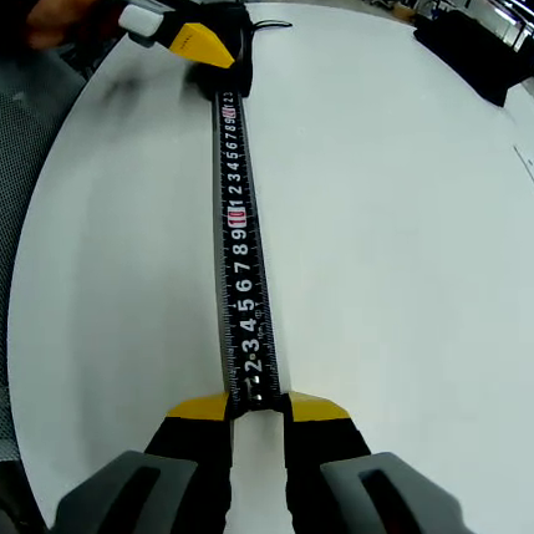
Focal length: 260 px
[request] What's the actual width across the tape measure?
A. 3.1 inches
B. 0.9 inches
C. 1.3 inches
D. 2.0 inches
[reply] B
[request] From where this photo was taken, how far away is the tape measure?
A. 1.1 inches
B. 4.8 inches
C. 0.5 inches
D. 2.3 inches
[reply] B
